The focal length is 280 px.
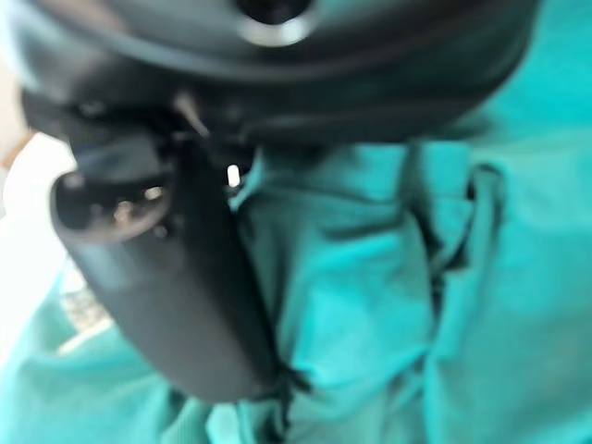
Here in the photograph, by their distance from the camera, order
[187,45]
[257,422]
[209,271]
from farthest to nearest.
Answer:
1. [257,422]
2. [209,271]
3. [187,45]

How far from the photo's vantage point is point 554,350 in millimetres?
105

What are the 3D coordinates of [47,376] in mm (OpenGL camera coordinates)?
(-94, -55, -105)

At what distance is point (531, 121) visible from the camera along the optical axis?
0.340 ft

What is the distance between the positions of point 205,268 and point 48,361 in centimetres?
9.2

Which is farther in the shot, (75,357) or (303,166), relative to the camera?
(75,357)

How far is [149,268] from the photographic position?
0.209 ft

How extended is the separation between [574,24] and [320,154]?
0.287 feet

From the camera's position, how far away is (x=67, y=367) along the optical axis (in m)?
0.107

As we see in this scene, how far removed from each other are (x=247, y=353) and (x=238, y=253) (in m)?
0.030

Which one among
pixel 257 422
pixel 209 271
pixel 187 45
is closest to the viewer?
pixel 187 45

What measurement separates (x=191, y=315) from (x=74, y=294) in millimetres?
102

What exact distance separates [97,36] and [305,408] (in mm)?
107

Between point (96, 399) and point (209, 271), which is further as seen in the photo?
point (96, 399)

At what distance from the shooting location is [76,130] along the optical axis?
0.197 ft

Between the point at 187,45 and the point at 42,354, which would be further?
the point at 42,354

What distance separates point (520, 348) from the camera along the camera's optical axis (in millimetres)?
105

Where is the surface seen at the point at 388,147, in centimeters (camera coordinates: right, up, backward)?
(2.5, 2.3, -7.6)

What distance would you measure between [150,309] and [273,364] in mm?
40

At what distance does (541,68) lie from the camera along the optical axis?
0.092 meters

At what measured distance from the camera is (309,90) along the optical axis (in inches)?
1.97

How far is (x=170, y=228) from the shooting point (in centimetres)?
6.2

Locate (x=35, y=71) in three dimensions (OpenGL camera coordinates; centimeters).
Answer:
(-5.1, 3.2, -5.4)
